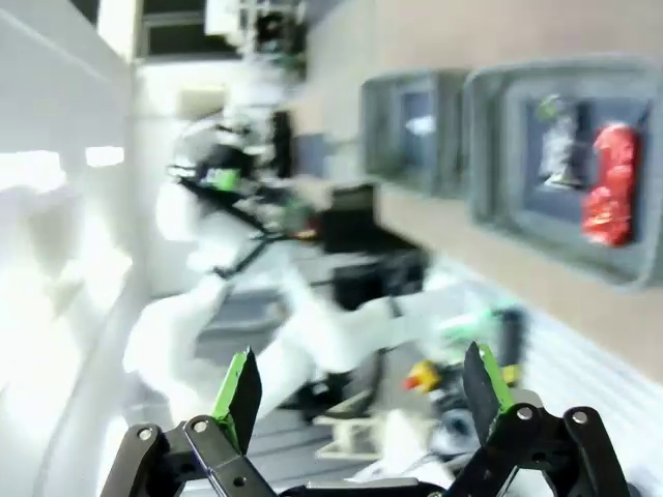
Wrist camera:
How much larger is the depth of the point at <510, 116> than that of the point at <628, 207> (millimetres)? Tell me briefly.
=> 177 mm, approximately.
Camera-to-point at <310, 448> range (millimetres)? Tell me briefly.
=> Depth: 3218 mm.
dist the point at <310, 448> to the point at <510, 116> (millimetres)? Tell me briefly.
=> Estimated: 3412 mm.
